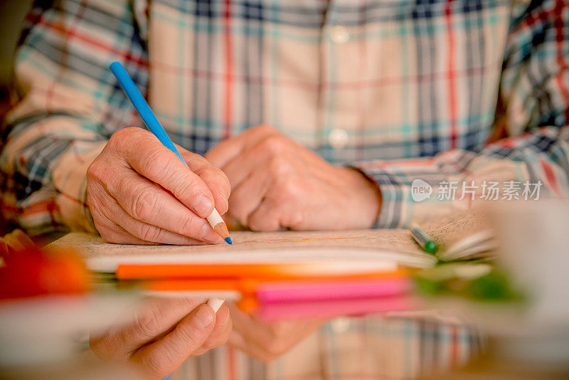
[request] Next: overall length of the colored pencil near 254,270. (in mm)
[reply] ~163 mm
[request] Next: overall length of the open book. (in mm)
[reply] ~281 mm
[request] I'm about to grab the colored pencil near 254,270. How wide is it? (in mm)
[reply] ~9 mm
[request] Looking at the picture, what's the actual width of the pink colored pencil near 331,289? (in mm)
[reply] ~10 mm
[request] Could you estimate how far the pink colored pencil near 331,289 is from the camera? (in mm)
[reply] ~403 mm
[request] Estimate how far from the lens the colored pencil near 254,270 is. (in mm)
[reply] ~426 mm
